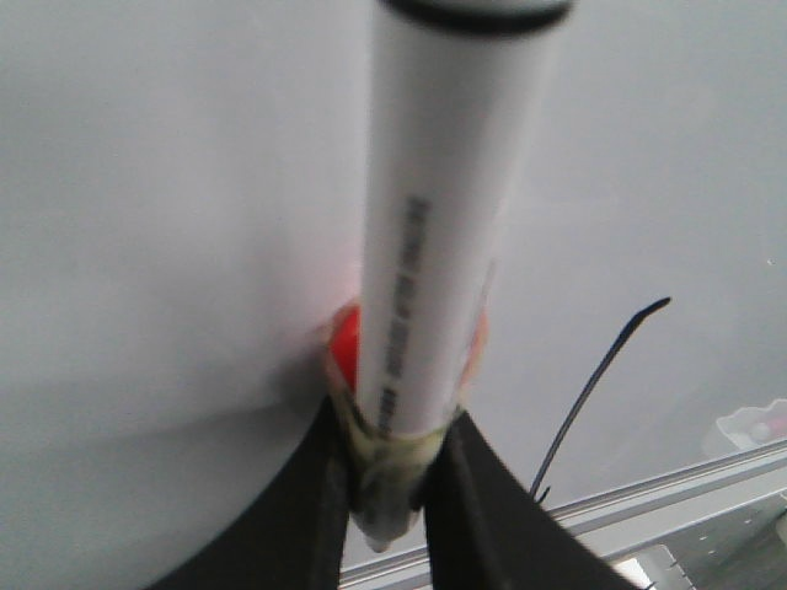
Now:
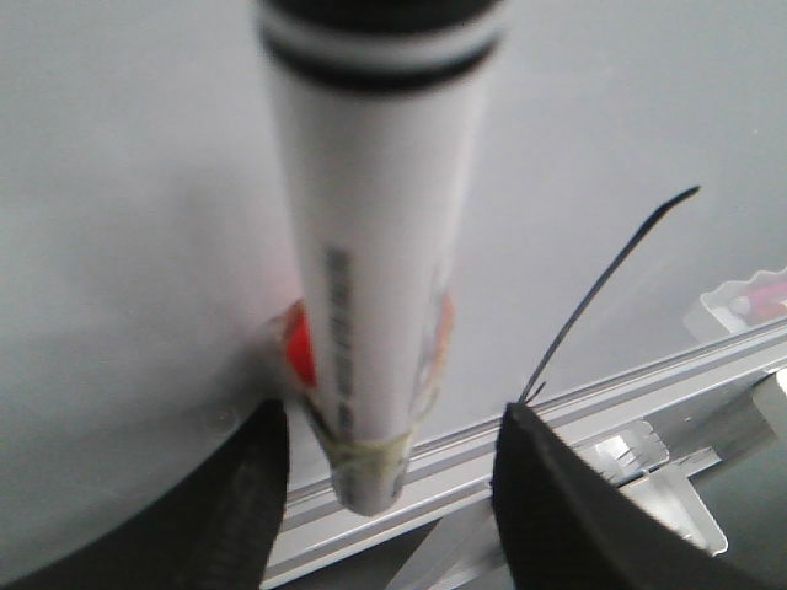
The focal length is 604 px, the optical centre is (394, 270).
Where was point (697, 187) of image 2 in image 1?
[669, 298]
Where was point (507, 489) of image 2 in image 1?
moved
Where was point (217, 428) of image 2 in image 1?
on the gripper
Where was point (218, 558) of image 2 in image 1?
on the gripper
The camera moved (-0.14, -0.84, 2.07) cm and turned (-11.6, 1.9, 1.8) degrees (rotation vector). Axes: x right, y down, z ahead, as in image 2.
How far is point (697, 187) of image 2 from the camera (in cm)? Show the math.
Same point in image 1: (669, 298)
Lens distortion: small
Without the rotation = (669, 298) rotated by (11.6, -1.9, -1.8) degrees = (647, 167)
Shift in x = 647 − 697 = -50 px
Pixels from centre = 647 − 394 = 253 px
Depth = (focal length × move right − pixels from centre × move ahead) / shift = (604 × (-0.14) − 253 × 2.07) / (-50) = (-84.56 − 523.71) / (-50) = -608.27 / (-50) = 12.2 cm
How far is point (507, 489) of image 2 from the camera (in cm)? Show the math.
Same point in image 1: it moved, so can't triangulate
Depth by eye ≈ 12.4 cm
